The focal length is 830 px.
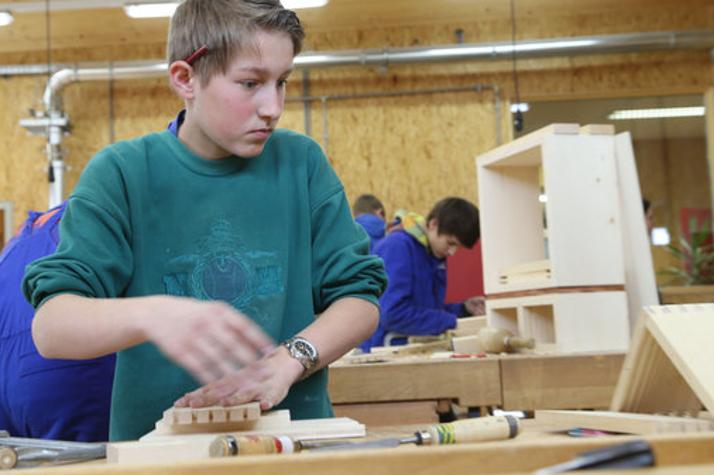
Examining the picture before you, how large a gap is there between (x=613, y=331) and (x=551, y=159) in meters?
0.65

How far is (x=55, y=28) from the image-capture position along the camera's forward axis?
994 centimetres

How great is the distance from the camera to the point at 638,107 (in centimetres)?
1022

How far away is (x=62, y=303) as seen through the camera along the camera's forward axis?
4.30ft

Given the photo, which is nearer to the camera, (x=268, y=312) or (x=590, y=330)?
(x=268, y=312)

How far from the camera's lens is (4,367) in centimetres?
220

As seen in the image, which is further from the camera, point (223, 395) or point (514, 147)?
point (514, 147)

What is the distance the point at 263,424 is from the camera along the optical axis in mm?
1302

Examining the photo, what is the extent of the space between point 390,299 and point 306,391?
376 cm

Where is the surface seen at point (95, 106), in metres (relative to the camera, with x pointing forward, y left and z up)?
(10.13, 3.24, 1.63)

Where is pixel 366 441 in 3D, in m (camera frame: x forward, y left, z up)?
(1.20, -0.01, -0.29)

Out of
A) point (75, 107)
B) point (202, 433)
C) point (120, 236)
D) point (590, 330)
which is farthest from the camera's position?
point (75, 107)

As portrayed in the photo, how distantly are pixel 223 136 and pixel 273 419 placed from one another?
0.54 m

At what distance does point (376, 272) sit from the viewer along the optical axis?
165 cm

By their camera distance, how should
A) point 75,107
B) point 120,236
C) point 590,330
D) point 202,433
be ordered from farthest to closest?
point 75,107, point 590,330, point 120,236, point 202,433

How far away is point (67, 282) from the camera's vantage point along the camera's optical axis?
1.34m

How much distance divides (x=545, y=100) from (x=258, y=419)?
942cm

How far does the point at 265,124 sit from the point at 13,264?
46.2 inches

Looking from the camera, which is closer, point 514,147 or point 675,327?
point 675,327

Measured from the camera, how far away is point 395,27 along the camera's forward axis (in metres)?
10.2

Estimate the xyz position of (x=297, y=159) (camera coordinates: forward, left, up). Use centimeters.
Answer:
(173, 13, 16)

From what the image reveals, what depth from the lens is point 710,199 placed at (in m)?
9.95

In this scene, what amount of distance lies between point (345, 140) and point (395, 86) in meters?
0.91
